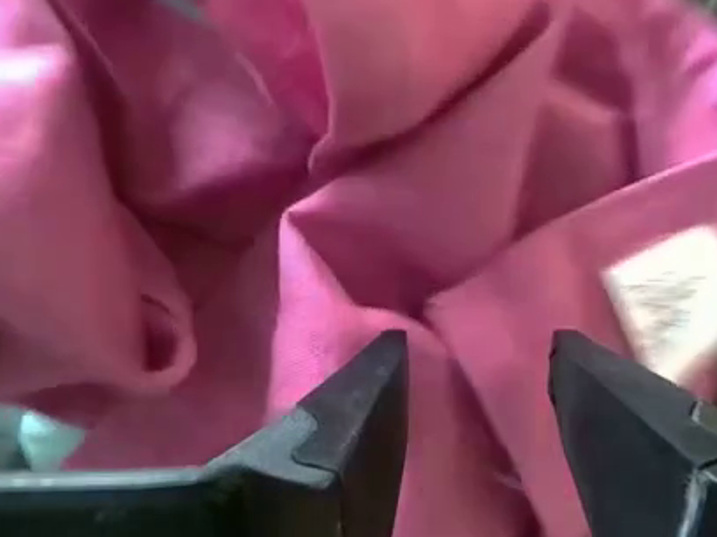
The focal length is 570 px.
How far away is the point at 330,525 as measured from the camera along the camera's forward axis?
5.4 cm

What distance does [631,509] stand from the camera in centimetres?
7.0

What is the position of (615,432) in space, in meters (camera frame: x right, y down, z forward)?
(0.034, 0.022, 0.073)

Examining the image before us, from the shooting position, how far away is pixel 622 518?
7.3 cm

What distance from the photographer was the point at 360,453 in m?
0.065

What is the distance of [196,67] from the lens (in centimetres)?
16.8

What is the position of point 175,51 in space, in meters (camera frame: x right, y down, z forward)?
(-0.052, -0.062, 0.169)

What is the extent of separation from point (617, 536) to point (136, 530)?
0.065 metres

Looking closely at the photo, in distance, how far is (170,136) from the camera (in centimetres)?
16.8

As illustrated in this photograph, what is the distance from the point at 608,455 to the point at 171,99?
147mm

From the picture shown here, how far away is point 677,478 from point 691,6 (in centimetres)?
26.6

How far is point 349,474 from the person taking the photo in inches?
2.42

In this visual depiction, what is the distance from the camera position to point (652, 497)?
0.211ft

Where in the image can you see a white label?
(670, 289)

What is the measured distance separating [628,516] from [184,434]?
12.6 cm
